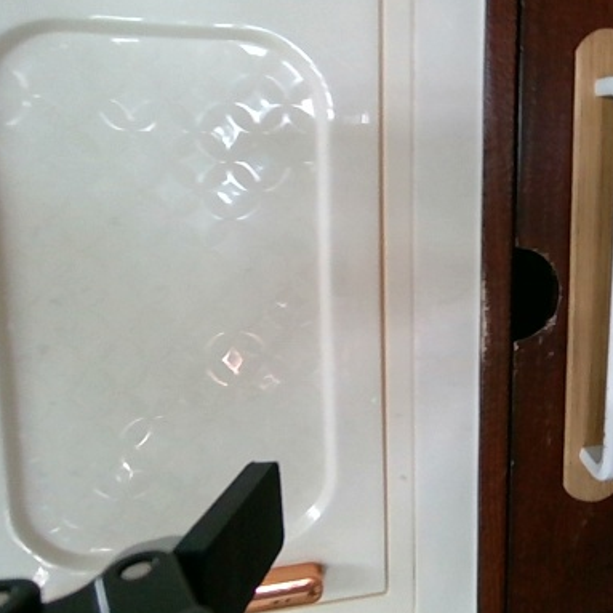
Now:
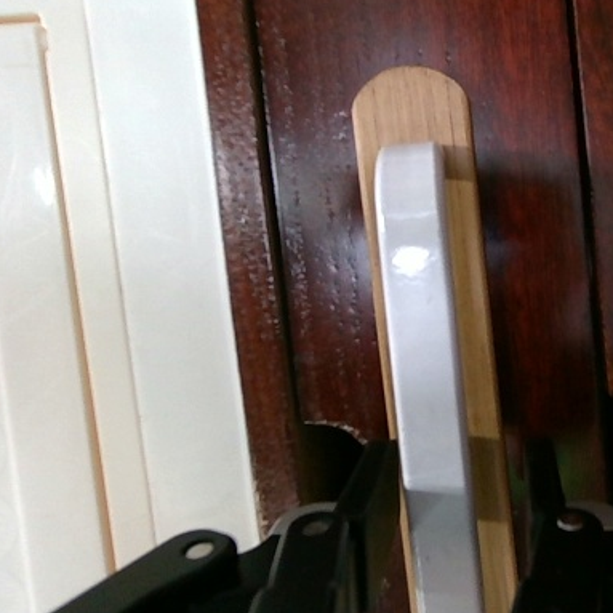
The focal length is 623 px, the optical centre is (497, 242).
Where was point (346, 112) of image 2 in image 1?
[571, 52]
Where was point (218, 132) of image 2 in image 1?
[491, 51]
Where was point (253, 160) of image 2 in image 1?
[510, 74]
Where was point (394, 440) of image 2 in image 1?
[581, 257]
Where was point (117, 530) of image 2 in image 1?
[380, 310]
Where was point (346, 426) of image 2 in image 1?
[541, 251]
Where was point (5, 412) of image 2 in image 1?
[315, 223]
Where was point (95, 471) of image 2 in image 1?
[371, 269]
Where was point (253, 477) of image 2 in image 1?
[476, 280]
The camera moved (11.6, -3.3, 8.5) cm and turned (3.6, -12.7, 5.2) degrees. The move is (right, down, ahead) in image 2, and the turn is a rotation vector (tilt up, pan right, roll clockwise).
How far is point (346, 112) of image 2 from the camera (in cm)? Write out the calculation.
Same point in image 1: (571, 52)
Lens distortion: small
With the camera's turn undone = (571, 52) rotated by (-3.6, 12.7, -5.2) degrees = (698, 73)
Parallax in x = 698 - 346 = 352 px
Pixels from centre = 698 - 497 = 201 px
Depth = (focal length * move right - pixels from centre * move ahead) / parallax = (623 * 11.6 - 201 * 8.5) / 352 = (7226.8 - 1708.5) / 352 = 5518.3 / 352 = 15.7 cm
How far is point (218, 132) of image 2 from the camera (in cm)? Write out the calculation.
Same point in image 1: (491, 51)
Lens distortion: small
With the camera's turn undone = (491, 51) rotated by (-3.6, 12.7, -5.2) degrees = (614, 85)
Parallax in x = 614 - 218 = 396 px
Pixels from centre = 614 - 497 = 117 px
Depth = (focal length * move right - pixels from centre * move ahead) / parallax = (623 * 11.6 - 117 * 8.5) / 396 = (7226.8 - 994.5) / 396 = 6232.3 / 396 = 15.7 cm
